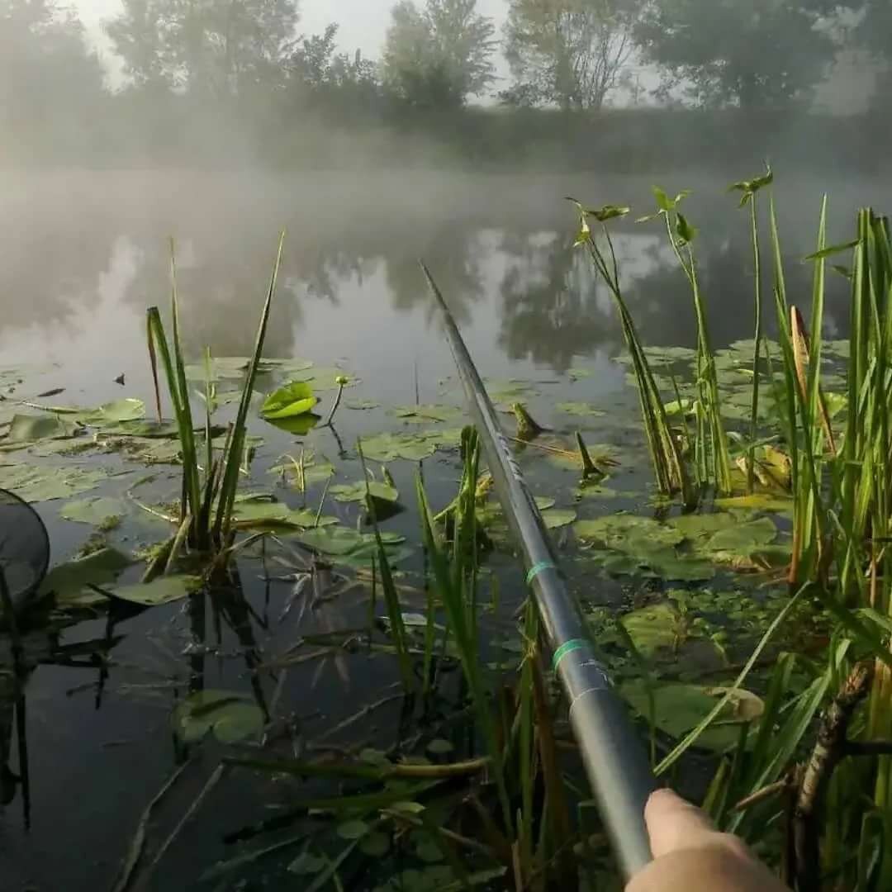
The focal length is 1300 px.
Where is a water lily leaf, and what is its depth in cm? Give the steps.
Position in the image: (693, 710)
Edge pixels: (623, 695), (756, 719)
Size in pixels = √((756 − 623)² + (719 − 695)²) = 135 px
Physical size ≈ 19.0 cm
Distance = focal length × physical size ÷ size in pixels = 1300 × 19.0 ÷ 135 = 183.0 cm
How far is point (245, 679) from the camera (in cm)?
203.4
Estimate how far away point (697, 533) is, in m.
2.592
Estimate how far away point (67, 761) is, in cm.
180.7
